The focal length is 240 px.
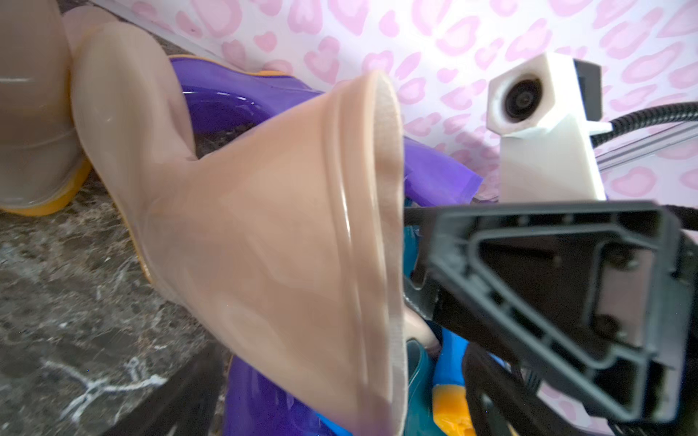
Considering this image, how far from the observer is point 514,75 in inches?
5.17

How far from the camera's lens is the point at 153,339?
255mm

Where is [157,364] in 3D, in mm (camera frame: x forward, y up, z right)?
(251, -142, -189)

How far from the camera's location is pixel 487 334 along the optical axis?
11.5 centimetres

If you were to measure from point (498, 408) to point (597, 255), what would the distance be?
0.184ft

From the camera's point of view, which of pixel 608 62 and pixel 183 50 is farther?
pixel 608 62

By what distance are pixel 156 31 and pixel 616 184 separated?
1.045 meters

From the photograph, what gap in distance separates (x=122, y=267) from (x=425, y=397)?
36.7cm

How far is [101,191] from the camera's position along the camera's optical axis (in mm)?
270

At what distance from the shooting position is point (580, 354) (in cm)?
7.1

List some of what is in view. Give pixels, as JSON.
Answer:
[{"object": "beige boot", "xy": [264, 246]}]

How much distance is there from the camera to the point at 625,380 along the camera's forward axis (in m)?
0.071

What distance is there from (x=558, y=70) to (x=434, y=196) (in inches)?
11.23

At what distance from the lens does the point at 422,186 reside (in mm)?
399

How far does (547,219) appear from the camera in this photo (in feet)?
0.250

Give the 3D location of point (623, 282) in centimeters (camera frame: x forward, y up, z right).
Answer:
(7.6, -1.9, 8.8)

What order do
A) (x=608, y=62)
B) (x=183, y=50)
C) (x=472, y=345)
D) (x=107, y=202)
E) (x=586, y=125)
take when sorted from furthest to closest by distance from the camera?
(x=608, y=62), (x=183, y=50), (x=107, y=202), (x=586, y=125), (x=472, y=345)

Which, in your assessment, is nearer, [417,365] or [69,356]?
[69,356]
